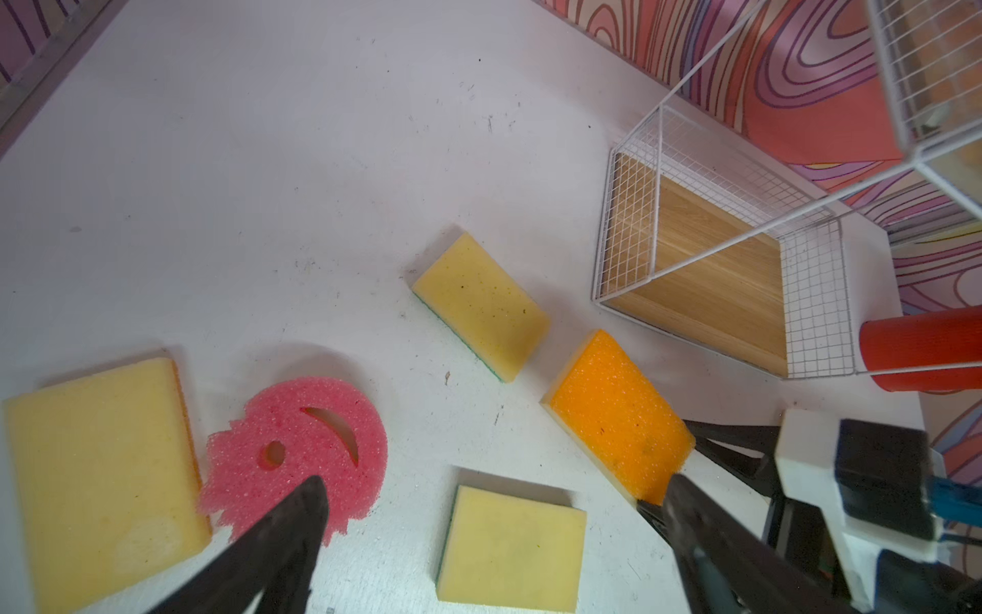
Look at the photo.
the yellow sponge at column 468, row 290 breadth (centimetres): 7.0
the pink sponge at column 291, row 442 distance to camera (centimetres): 21.4
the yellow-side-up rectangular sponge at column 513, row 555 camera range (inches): 10.3
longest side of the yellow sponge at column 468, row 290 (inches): 4.5
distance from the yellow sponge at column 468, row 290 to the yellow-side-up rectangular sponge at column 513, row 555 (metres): 0.197
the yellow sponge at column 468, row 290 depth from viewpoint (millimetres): 299
